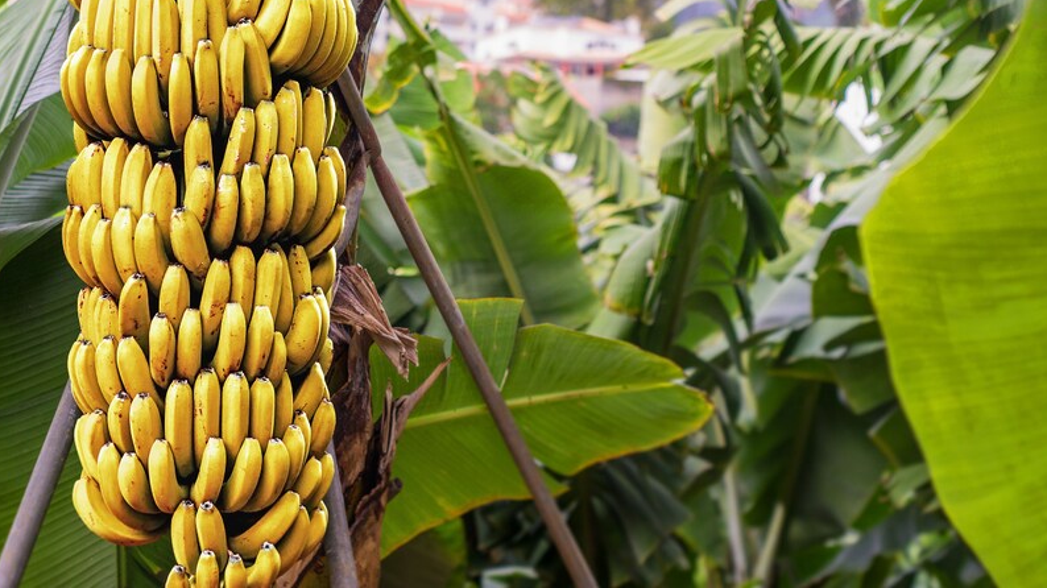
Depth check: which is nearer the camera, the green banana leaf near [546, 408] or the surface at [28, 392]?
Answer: surface at [28, 392]
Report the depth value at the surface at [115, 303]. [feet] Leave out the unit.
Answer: 4.6
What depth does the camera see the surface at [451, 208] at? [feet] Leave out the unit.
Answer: 9.7
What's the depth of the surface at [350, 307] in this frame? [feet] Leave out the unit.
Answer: 5.1
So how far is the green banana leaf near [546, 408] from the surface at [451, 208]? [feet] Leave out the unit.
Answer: 2.3
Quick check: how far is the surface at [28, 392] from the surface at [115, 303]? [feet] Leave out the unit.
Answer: 2.1
